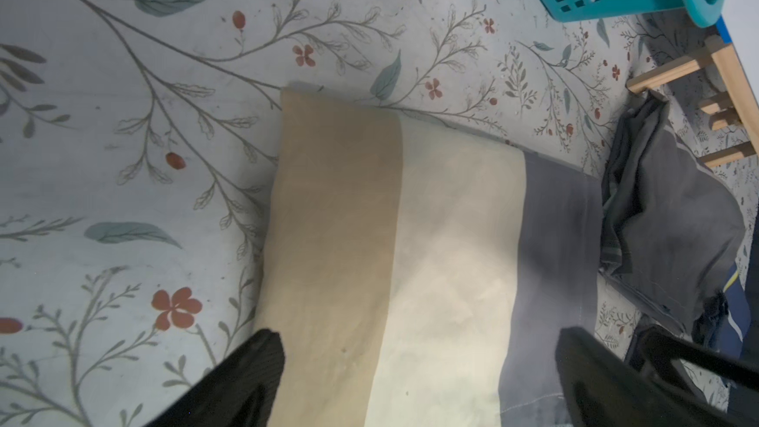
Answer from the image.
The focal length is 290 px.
Is the pillowcase at (432, 249) on the left or right of the gripper as seen in the photo? right
How far past the fingertips, in the pointing direction, is the pillowcase at (432, 249), in m? 0.074
